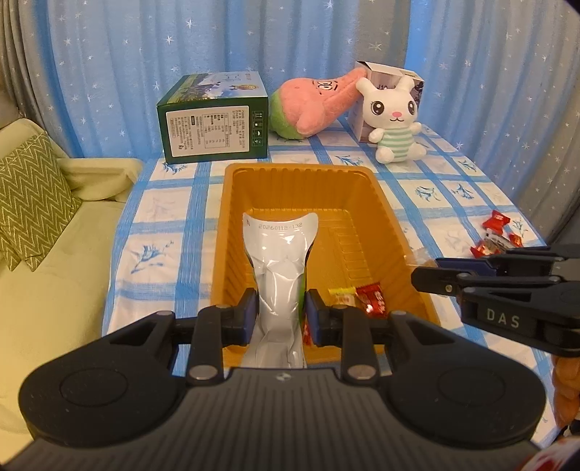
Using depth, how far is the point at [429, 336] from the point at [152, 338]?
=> 90 mm
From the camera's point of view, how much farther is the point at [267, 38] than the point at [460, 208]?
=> Roughly 194 mm.
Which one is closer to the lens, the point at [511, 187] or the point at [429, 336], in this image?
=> The point at [429, 336] sits closer.
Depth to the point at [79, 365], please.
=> The camera is 51 mm from the point at [79, 365].
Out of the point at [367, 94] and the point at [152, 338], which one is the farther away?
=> The farther one is the point at [367, 94].
